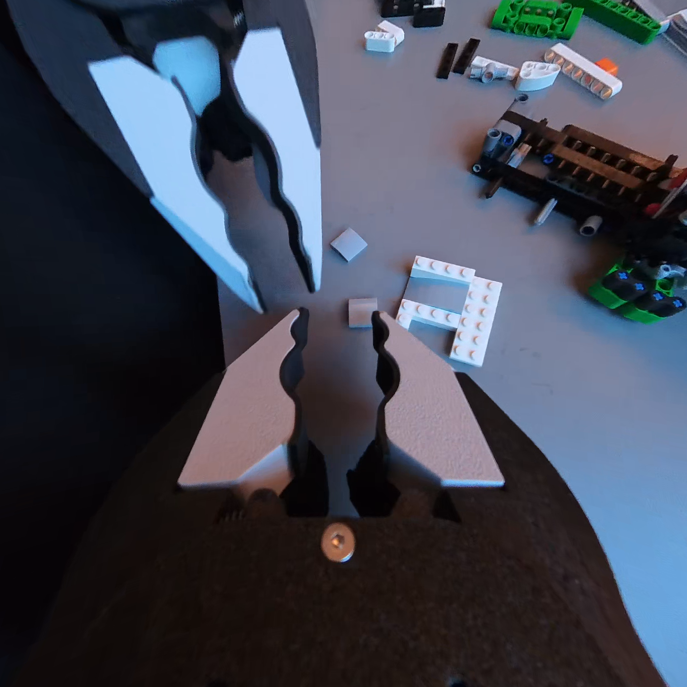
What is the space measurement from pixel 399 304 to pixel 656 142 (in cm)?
18.7

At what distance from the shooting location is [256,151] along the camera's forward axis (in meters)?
0.144

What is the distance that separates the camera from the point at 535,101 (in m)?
0.194

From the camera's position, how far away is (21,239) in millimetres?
117

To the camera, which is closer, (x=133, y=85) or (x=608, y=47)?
(x=133, y=85)

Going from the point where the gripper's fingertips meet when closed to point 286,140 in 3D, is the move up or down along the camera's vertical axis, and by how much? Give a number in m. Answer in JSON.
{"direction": "up", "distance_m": 0.071}

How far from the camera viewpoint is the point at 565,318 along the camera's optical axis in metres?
0.153

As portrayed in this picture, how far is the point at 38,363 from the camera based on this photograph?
0.117 metres

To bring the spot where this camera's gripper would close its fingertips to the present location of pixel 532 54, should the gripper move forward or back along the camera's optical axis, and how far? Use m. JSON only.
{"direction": "forward", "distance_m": 0.053}

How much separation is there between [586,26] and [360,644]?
1.181 ft

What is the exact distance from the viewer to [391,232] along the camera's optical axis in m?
0.179

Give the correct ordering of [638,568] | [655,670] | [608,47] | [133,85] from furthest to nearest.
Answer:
1. [608,47]
2. [638,568]
3. [133,85]
4. [655,670]

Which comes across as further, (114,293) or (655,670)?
(114,293)

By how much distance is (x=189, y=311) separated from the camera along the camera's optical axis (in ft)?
0.579

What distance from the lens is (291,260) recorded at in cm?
18.2

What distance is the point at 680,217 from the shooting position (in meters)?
0.124

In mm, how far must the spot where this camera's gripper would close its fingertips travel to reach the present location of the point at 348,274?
35

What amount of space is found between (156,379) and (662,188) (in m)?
0.279

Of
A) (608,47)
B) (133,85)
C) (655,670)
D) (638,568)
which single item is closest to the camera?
(655,670)

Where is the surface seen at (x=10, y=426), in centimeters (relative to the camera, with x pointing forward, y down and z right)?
(10.9, 3.1, -12.6)

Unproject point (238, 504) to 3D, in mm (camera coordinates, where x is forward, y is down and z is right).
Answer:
(64, 36, -23)

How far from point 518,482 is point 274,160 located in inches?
5.67

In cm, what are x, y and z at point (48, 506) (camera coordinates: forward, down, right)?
(11.7, 6.6, -12.0)

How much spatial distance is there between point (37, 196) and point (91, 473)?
0.122 metres

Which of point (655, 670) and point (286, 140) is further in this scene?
point (286, 140)

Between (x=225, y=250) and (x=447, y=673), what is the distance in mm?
138

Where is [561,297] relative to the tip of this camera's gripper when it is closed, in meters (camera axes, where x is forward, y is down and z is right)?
(0.004, -0.010, 0.119)
